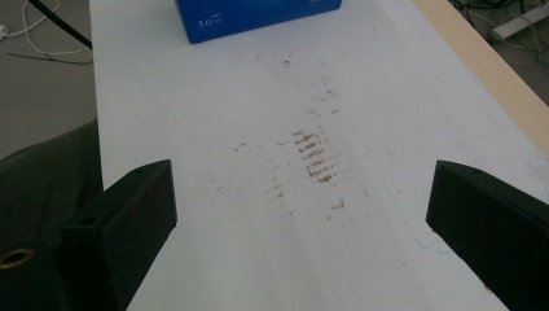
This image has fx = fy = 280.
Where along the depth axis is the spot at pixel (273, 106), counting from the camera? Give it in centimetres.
36.4 centimetres
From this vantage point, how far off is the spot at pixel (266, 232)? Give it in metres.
0.293 metres
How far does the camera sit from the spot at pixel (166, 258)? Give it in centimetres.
27.9 centimetres
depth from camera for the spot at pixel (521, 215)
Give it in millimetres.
65 millimetres
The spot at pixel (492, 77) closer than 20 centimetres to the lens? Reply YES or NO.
NO
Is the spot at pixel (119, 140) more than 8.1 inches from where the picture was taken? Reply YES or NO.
YES
